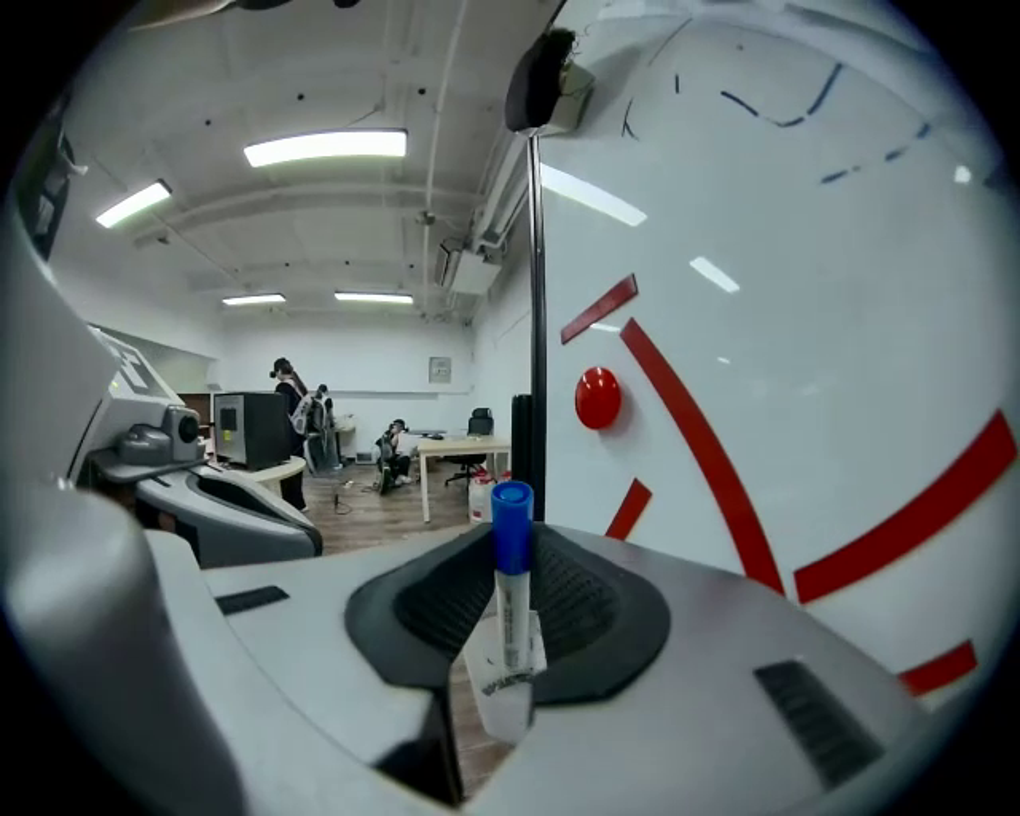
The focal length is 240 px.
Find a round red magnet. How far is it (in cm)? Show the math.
Pixel: (596, 400)
Edge pixels: (599, 367), (599, 429)
Size in pixels = 429 - 367 = 62 px
True size ~ 2.9 cm
Distance from the camera = focal length * true size / size in pixels = 240 * 2.9 / 62 = 11.2 cm
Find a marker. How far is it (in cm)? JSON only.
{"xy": [510, 614], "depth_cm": 10.9}
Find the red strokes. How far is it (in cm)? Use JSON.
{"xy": [700, 448], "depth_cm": 6.7}
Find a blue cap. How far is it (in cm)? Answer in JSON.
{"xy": [510, 529], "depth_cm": 9.9}
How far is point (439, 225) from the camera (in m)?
2.474
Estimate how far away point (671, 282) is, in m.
0.075
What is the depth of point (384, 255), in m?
3.077
